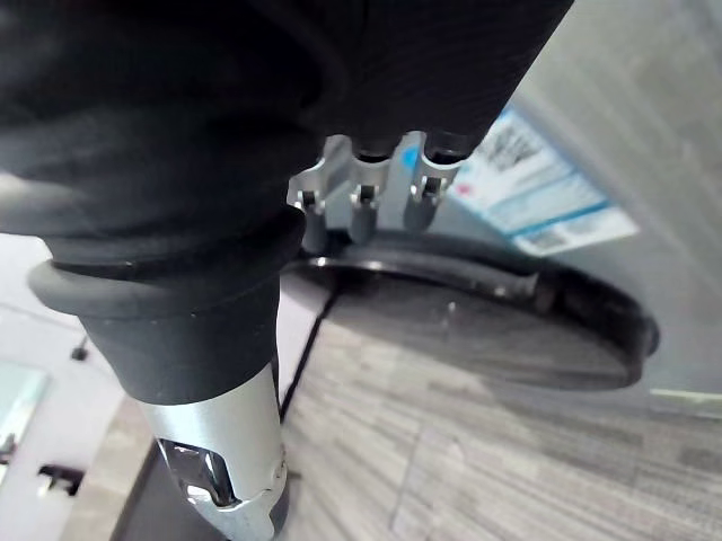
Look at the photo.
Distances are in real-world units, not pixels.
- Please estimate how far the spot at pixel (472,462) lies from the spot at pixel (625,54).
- Around 86.2 centimetres.
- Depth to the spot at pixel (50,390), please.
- I'd estimate 137.1 centimetres.
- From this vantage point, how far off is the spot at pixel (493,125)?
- About 18.4 centimetres from the camera.
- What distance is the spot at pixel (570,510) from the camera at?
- About 60.8 centimetres.
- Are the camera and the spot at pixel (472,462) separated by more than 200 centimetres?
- no
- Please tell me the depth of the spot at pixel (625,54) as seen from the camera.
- Approximately 16.7 centimetres.
